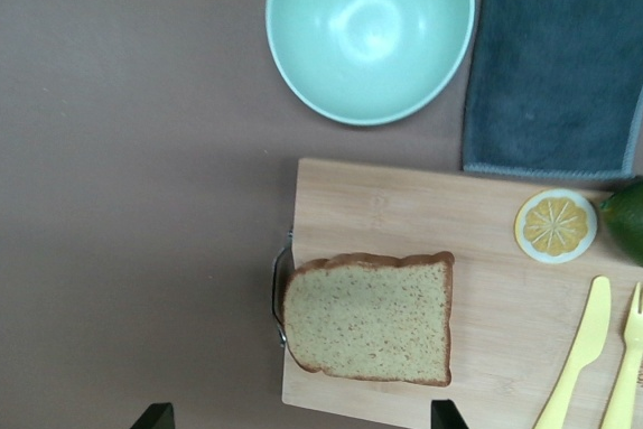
Question: Is the left half of the image free of the grey cloth at (568,50)?
Answer: Yes.

Question: Once the image is turned upside down by a half-turn rotation, is the lemon slice at (556,224) on the right or left of the plain brown bread slice at (366,317)?
Answer: Left.

Question: If the robot was trying to centre the grey cloth at (568,50), did its aim overshoot to the right?
Answer: No.

Question: To slide the lemon slice at (556,224) until it touches the plain brown bread slice at (366,317), which way, right or left, must the lemon slice at (556,224) be pushed as seen in the image?
Answer: Left.

